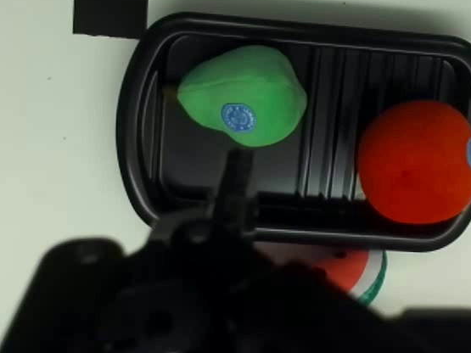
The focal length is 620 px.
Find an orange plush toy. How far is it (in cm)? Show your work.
Position in the image: (417, 147)
Edge pixels: (414, 101), (421, 223)
Size in pixels = √((421 − 414)² + (223 − 101)²) = 122 px
Actual size ≈ 7.8 cm
Distance = focal length × actual size / size in pixels = 620 × 7.8 / 122 = 39.6 cm
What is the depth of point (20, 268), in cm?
45.9
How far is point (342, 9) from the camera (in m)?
0.438
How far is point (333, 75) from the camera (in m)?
0.440
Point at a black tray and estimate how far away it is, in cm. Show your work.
Position in the image: (367, 69)
Edge pixels: (296, 242), (316, 25)
Size in pixels = √((316 − 296)² + (242 − 25)²) = 218 px
Actual size ≈ 15.2 cm
Distance = focal length × actual size / size in pixels = 620 × 15.2 / 218 = 43.2 cm
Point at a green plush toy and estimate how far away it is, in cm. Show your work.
Position in the image: (239, 92)
Edge pixels: (221, 55), (266, 145)
Size in pixels = √((266 − 221)² + (145 − 55)²) = 101 px
Actual size ≈ 6.4 cm
Distance = focal length × actual size / size in pixels = 620 × 6.4 / 101 = 39.3 cm
